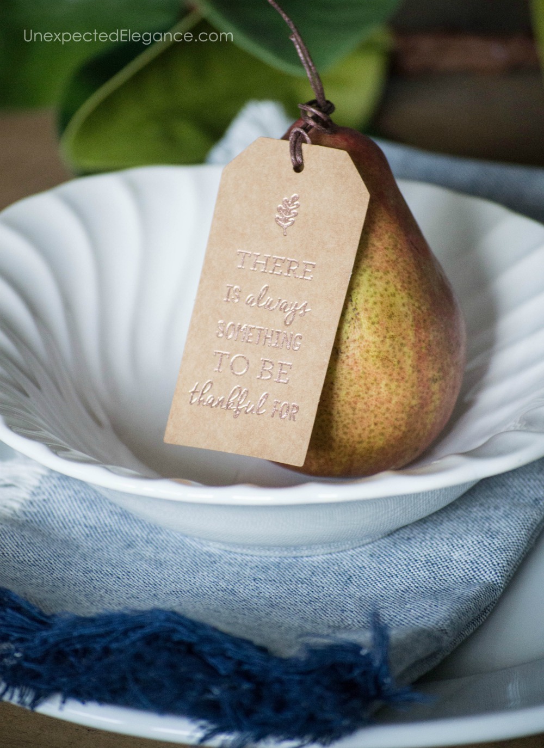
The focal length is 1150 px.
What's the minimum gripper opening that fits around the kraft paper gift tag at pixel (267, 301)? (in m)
Approximately 0.034 meters.

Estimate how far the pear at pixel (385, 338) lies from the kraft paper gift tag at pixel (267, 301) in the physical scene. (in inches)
I get 1.2 inches.

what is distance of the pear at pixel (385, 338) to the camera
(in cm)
Depth: 27.9 centimeters.

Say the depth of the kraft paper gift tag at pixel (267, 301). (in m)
Looks like 0.278 meters.

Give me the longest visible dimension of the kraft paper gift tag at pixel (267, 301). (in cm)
Probably 7.6 centimeters.

